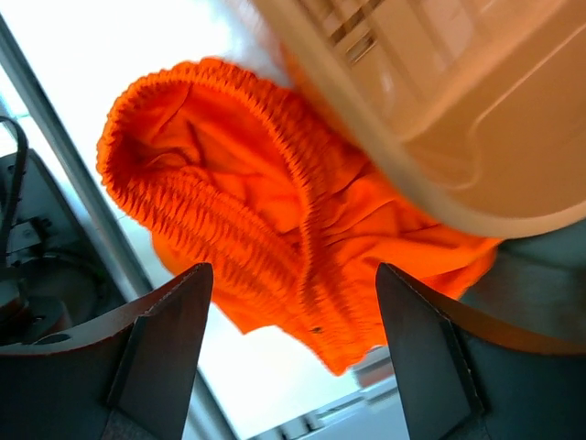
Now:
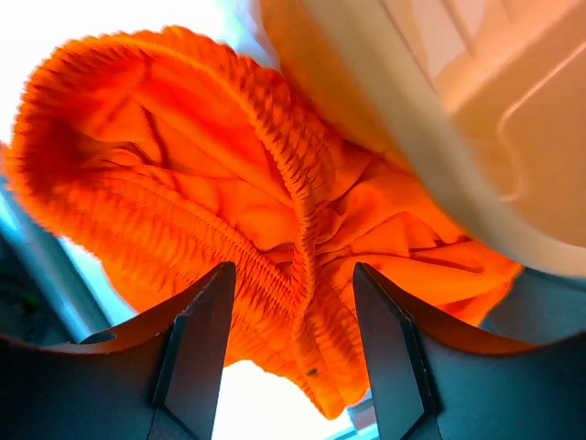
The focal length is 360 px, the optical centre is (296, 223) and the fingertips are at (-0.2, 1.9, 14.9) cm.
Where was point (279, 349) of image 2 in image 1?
[295, 313]
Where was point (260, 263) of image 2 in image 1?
[279, 243]
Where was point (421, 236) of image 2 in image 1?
[408, 221]
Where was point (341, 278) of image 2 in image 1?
[343, 256]
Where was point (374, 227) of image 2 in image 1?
[371, 214]
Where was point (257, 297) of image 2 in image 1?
[277, 270]
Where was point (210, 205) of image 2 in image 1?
[239, 196]
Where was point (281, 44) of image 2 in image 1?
[294, 69]
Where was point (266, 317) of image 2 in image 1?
[285, 286]
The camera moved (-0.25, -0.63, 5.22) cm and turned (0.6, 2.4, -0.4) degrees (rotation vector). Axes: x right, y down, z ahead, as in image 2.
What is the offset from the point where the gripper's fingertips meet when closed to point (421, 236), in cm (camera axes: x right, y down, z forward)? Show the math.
In image 1: (408, 221)
Lens distortion: small
With the camera's turn undone = (408, 221) rotated by (-0.6, -2.4, 0.4) degrees = (392, 225)
Shift in x = 392 - 421 = -29 px
Pixels from centre = 392 - 296 = 96 px
Depth = (focal length * move right - pixels from centre * move ahead) / shift = (360 * (-0.25) - 96 * 5.22) / (-29) = (-90 - 501.12) / (-29) = -591.12 / (-29) = 20.4 cm
Right of the camera = (x - centre x) * depth / focal length = (421 - 296) * 20.4 / 360 = 7.1 cm
Down from the camera = (y - centre y) * depth / focal length = (236 - 223) * 20.4 / 360 = 0.7 cm
Offset = (right, down, depth) - fingertips = (7.1, 0.7, 20.4) - (-0.2, 1.9, 14.9) = (7.3, -1.2, 5.5) cm
If I closed now, would that point be between the fingertips? no
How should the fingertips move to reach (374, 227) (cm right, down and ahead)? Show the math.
In image 1: (371, 214)
Lens distortion: small
With the camera's turn undone = (371, 214) rotated by (-0.6, -2.4, 0.4) degrees = (355, 218)
Shift in x = 355 - 374 = -19 px
Pixels from centre = 355 - 296 = 59 px
Depth = (focal length * move right - pixels from centre * move ahead) / shift = (360 * (-0.25) - 59 * 5.22) / (-19) = (-90 - 307.98) / (-19) = -397.98 / (-19) = 20.9 cm
Right of the camera = (x - centre x) * depth / focal length = (374 - 296) * 20.9 / 360 = 4.5 cm
Down from the camera = (y - centre y) * depth / focal length = (227 - 223) * 20.9 / 360 = 0.2 cm
Offset = (right, down, depth) - fingertips = (4.5, 0.2, 20.9) - (-0.2, 1.9, 14.9) = (4.7, -1.7, 6.0) cm
If I closed now, would that point be between the fingertips? no
